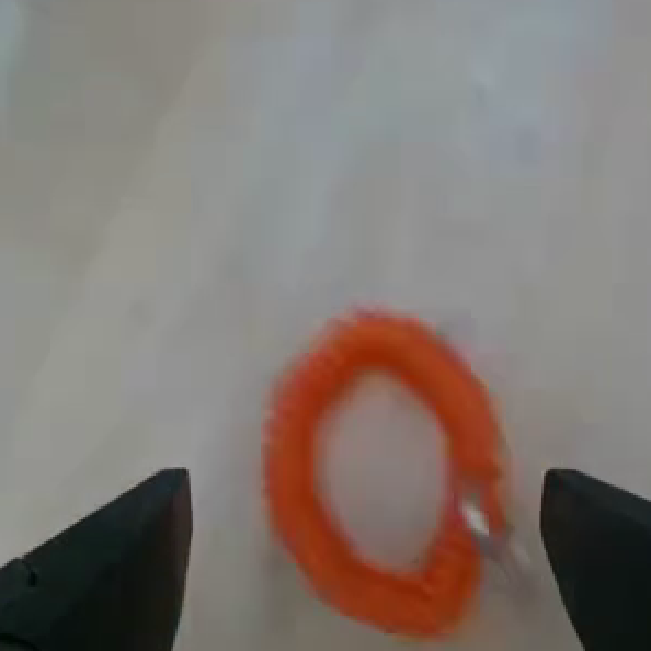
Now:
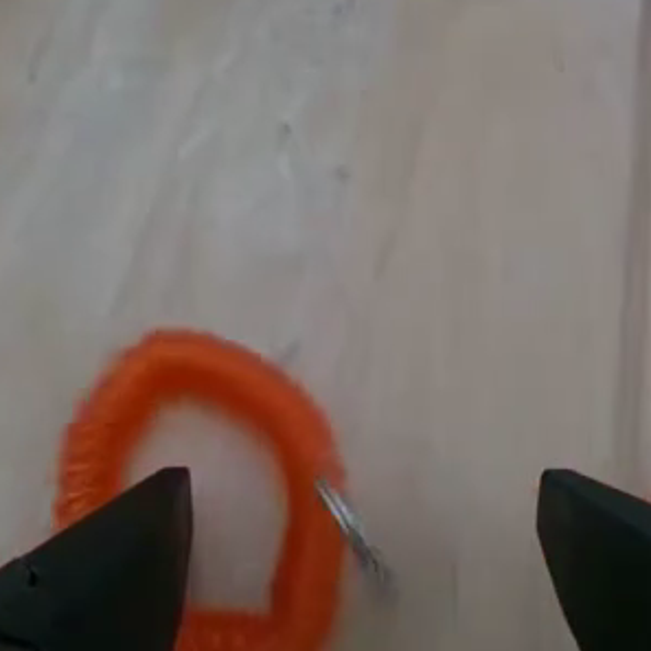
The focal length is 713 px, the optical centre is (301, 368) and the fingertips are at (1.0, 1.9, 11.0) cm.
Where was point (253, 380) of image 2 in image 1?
[430, 367]
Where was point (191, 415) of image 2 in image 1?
[380, 387]
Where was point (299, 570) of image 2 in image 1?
[447, 550]
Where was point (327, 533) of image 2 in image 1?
[463, 526]
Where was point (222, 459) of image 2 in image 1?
[403, 431]
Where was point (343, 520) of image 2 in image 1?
[471, 522]
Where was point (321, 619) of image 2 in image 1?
[456, 600]
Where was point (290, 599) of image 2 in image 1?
[437, 574]
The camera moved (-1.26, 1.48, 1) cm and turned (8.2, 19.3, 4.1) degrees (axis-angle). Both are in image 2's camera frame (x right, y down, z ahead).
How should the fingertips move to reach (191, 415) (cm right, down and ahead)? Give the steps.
Match in image 1: (380, 387)
Lens distortion: small
With the camera's turn undone = (380, 387) rotated by (-8.2, -19.3, -4.1) degrees = (141, 495)
Parallax in y = 495 - 415 = 80 px
Pixels from centre = 495 - 368 = 127 px
Depth = (focal length * move down - pixels from centre * move ahead) / parallax = (713 * 1.48 - 127 * 1) / 80 = (1055.24 - 127) / 80 = 928.24 / 80 = 11.6 cm
Right of the camera = (x - centre x) * depth / focal length = (191 - 301) * 11.6 / 713 = -1.8 cm
Down from the camera = (y - centre y) * depth / focal length = (415 - 368) * 11.6 / 713 = 0.8 cm
From the fingertips = (right, down, depth) - fingertips = (-1.8, 0.8, 11.6) - (1.0, 1.9, 11.0) = (-2.8, -1.1, 0.6) cm
Is that point where the fingertips would close? maybe
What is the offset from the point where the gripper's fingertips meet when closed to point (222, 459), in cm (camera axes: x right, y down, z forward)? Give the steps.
Match in image 1: (403, 431)
Lens distortion: small
With the camera's turn undone = (403, 431) rotated by (-8.2, -19.3, -4.1) degrees = (168, 539)
Parallax in y = 539 - 459 = 80 px
Pixels from centre = 539 - 368 = 171 px
Depth = (focal length * move down - pixels from centre * move ahead) / parallax = (713 * 1.48 - 171 * 1) / 80 = (1055.24 - 171) / 80 = 884.24 / 80 = 11.1 cm
Right of the camera = (x - centre x) * depth / focal length = (222 - 301) * 11.1 / 713 = -1.2 cm
Down from the camera = (y - centre y) * depth / focal length = (459 - 368) * 11.1 / 713 = 1.4 cm
From the fingertips = (right, down, depth) - fingertips = (-1.2, 1.4, 11.1) - (1.0, 1.9, 11.0) = (-2.2, -0.5, 0.1) cm
Is that point where the fingertips would close? maybe
